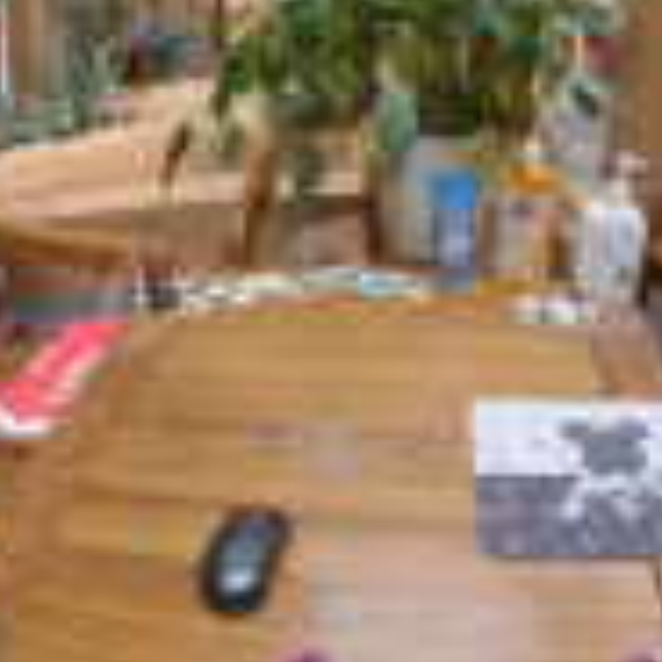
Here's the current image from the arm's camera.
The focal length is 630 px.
(1) For this image, determine the depth of the surface at <197, 17>. Measure in millimetres. Tell me briefly.
Solution: 6810mm from the camera.
(2) If you stretched a string from the surface at <233, 622> straight to the surface at <471, 111>, how long would it be? Measure in millimetres. Tell me briefly.
Solution: Straight line: 1023mm.
(3) In terms of depth, which comes first from the camera: the surface at <233, 622> or the surface at <161, 133>? Answer in a sentence.
Solution: The nearer one is the surface at <233, 622>.
(4) Tell me how far into the scene the surface at <471, 111> sits, measured from the camera. Measure in millimetres. Tell me briefly.
Solution: 1151mm, roughly.
(5) From the camera, how far is the surface at <334, 284>? Measure in millimetres. Tell me briefly.
Solution: About 874mm from the camera.
(6) What depth does the camera see the surface at <341, 241> at? Measure in millimetres. Tell me briefly.
Solution: Around 1465mm.
(7) i need the depth for the surface at <320, 399>
Measure in millimetres. Tell me briefly.
Solution: 646mm.
